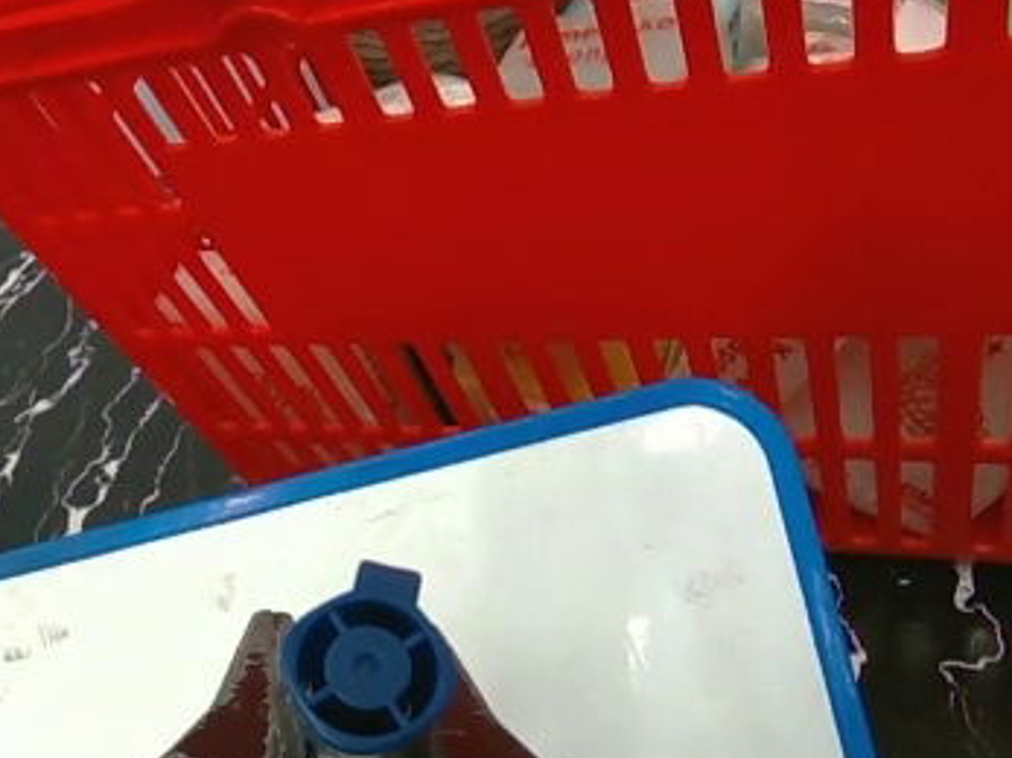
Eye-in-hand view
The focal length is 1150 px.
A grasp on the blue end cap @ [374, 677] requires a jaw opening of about 1.4 cm.
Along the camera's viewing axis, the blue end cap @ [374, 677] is 10.0 cm out.
